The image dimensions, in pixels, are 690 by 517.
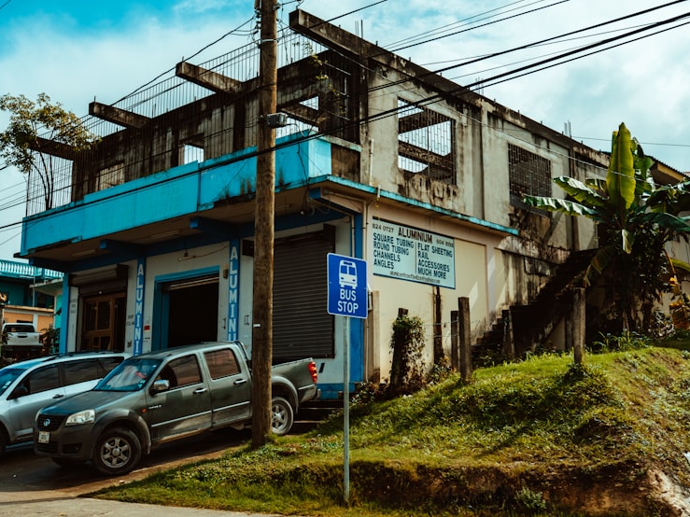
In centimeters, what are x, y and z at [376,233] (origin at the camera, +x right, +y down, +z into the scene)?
(66, -52, 1604)

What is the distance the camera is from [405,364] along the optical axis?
13.6m

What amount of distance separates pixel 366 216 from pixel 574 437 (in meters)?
7.45

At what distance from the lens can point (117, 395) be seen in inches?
465

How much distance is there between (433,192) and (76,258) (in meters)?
11.2

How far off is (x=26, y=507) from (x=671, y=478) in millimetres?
7855

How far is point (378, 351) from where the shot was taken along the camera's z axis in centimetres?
1541

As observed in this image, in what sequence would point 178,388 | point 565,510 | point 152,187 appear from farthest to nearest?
point 152,187
point 178,388
point 565,510

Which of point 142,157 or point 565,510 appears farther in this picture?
point 142,157

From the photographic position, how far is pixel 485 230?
18675 millimetres

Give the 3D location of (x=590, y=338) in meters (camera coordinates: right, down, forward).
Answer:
(5.79, 1.88, 18.40)

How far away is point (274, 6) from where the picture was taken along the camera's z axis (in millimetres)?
11850

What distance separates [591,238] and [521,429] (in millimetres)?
14209

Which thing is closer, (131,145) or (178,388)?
(178,388)

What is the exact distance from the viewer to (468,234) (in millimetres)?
18385

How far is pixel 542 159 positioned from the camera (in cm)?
2148

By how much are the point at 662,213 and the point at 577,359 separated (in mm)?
7933

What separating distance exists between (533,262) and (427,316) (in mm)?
4979

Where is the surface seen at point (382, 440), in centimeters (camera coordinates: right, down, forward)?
(54, 264, 1117)

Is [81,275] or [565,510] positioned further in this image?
[81,275]

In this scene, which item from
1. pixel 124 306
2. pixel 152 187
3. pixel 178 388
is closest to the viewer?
pixel 178 388

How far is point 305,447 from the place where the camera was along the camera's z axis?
36.8ft

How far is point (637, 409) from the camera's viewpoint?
33.0 ft
